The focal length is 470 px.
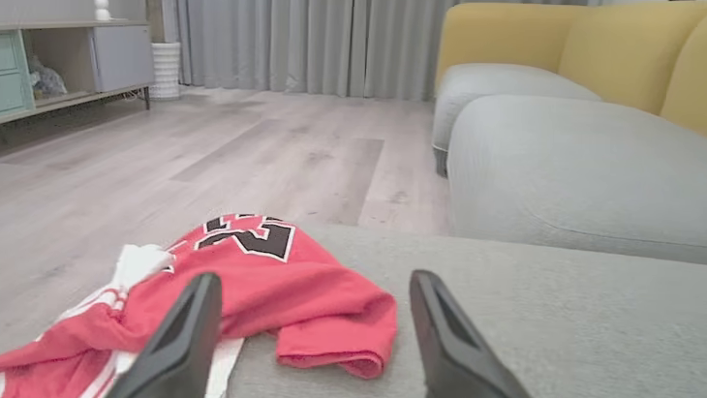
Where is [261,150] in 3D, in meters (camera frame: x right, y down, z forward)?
(-0.422, -0.219, 2.156)

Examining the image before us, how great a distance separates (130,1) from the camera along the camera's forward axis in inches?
122.88

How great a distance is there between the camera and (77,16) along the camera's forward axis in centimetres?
265.3

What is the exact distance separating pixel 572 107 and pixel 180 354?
1.438m

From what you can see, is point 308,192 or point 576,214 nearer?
point 576,214

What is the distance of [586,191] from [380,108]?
272.1cm

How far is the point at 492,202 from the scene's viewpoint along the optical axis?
0.810 metres

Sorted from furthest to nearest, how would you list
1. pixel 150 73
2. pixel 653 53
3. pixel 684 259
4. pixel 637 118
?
pixel 150 73 → pixel 653 53 → pixel 637 118 → pixel 684 259

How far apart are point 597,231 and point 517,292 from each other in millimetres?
310

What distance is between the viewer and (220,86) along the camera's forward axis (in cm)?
392.6

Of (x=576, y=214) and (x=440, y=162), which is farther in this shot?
(x=440, y=162)

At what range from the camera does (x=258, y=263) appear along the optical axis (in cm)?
32.6

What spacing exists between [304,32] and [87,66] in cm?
178.1

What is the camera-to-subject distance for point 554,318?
1.079ft

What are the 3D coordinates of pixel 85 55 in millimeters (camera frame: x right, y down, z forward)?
(-1349, -727, 2344)

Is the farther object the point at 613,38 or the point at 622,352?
the point at 613,38

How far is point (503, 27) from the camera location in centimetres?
283.8

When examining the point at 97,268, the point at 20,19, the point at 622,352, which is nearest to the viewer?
the point at 622,352

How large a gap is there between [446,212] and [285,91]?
2.614 metres

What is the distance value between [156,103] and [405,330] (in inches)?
126.99

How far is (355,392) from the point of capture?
0.252 meters

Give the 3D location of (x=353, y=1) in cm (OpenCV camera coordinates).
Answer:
(-0.5, -143.9, 362.7)

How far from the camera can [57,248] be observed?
1.155 m
